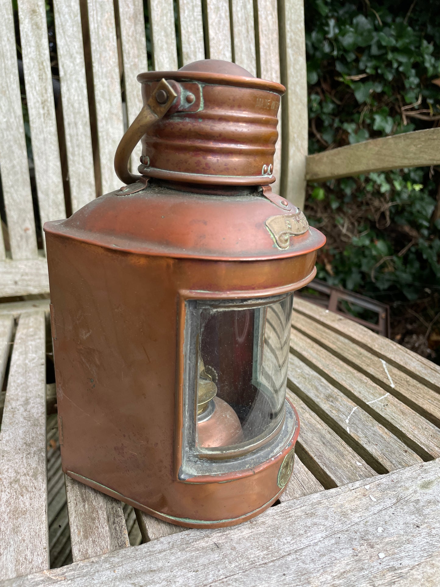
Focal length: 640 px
(1) For this image, determine the depth of the glass lens at (x=240, y=373). Measure in centimeters. Digits only.
Solution: 42.7
(2) is point (x=167, y=457) more distant from the lens than point (x=410, y=411)
Solution: No
(3) If you measured straight from the brass maker's plate at (x=286, y=227) to the glass lens at (x=240, y=373) with a ruler, what would you get (centimeters)? Digits only.
Solution: 11.8
(4) From the copper lantern at (x=182, y=306), how far is the lantern chimney cap at (x=216, y=67) (centimeters)? Digits only.
Solution: 13.1
(5) Quick one: depth of the copper lantern at (x=182, y=306) (centimeters)? Digits only.
Solution: 34.2
